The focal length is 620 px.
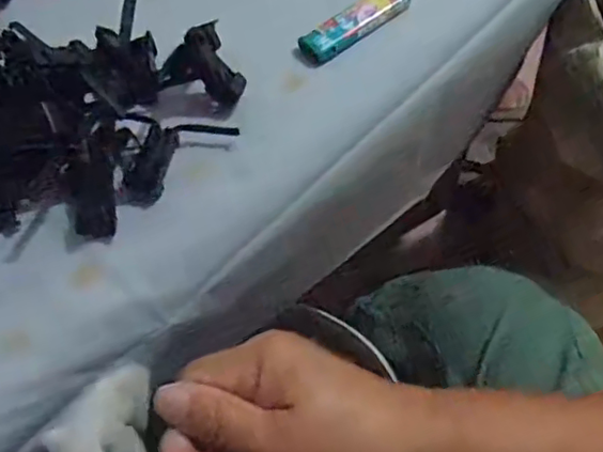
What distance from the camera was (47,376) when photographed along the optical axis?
12.35 inches

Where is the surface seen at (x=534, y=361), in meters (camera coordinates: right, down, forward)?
(0.172, 0.101, 0.452)

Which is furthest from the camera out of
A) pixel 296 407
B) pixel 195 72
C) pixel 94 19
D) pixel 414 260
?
pixel 414 260

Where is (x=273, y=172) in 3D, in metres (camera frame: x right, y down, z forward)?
(-0.018, -0.034, 0.400)

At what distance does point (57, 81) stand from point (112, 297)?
13.3 cm

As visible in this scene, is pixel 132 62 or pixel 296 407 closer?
pixel 296 407

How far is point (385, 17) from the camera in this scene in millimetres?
407

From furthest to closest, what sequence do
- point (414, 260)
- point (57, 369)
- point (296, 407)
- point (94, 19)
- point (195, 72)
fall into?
1. point (414, 260)
2. point (94, 19)
3. point (195, 72)
4. point (57, 369)
5. point (296, 407)

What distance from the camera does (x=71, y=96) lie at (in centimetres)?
36.7

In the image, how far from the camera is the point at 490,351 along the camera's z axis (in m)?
0.47

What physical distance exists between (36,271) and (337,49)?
223 mm

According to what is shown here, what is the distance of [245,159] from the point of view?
39.1 cm

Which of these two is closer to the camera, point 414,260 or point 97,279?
point 97,279

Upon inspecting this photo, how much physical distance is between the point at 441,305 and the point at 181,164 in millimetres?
271

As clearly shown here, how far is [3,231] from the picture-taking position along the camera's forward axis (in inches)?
13.83

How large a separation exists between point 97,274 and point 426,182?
11.51 inches

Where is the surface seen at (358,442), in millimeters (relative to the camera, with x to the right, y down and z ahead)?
(22, 83, 234)

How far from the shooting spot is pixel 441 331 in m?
0.52

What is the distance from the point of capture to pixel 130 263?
1.116 ft

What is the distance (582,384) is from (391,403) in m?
0.27

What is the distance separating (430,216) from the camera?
0.99m

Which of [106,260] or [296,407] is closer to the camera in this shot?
[296,407]

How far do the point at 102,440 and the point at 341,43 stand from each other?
28.5 cm
